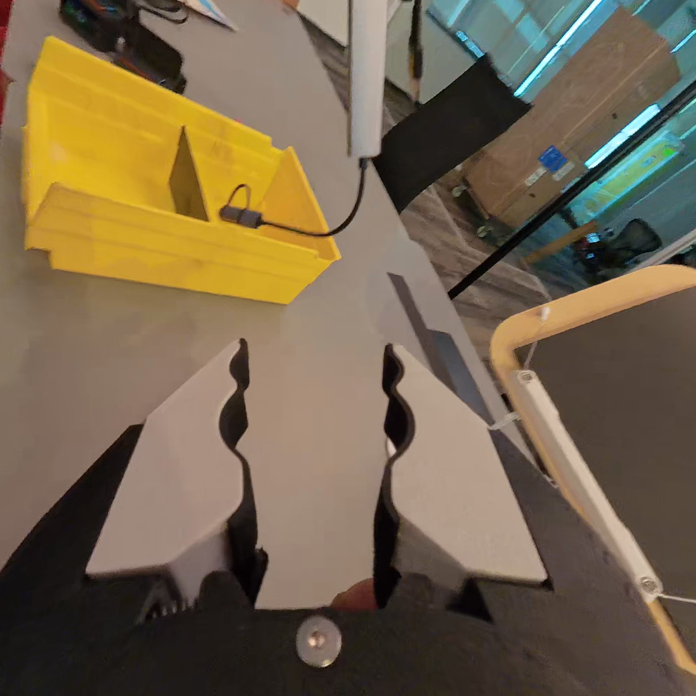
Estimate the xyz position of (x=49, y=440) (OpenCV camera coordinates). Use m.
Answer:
(-0.224, 0.070, 0.255)

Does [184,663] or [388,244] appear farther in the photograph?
[388,244]

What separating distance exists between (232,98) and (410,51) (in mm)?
661

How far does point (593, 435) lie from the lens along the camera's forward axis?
0.366m

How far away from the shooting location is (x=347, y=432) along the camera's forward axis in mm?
445

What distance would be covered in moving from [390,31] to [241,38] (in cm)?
456.8

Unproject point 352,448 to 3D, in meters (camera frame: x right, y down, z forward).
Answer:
(0.003, 0.121, 0.436)

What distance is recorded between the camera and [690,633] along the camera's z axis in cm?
29.7

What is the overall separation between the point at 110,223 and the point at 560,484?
0.466m

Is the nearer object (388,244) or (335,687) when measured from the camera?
(335,687)

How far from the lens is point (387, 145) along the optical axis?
1446 mm

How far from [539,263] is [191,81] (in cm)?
482.9

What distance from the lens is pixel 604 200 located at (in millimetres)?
4982

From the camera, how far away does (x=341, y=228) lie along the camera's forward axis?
1.338ft

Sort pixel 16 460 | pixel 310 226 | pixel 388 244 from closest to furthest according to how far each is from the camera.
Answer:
pixel 16 460 < pixel 310 226 < pixel 388 244

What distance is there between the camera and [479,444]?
0.089 metres

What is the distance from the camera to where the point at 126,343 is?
0.338 metres

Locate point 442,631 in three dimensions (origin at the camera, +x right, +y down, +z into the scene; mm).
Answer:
(13, 39, 48)

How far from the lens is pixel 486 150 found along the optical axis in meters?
3.904

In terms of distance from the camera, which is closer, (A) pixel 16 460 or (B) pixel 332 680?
(B) pixel 332 680

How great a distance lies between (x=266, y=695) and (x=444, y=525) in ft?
0.130

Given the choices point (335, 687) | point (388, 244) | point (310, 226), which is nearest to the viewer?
point (335, 687)
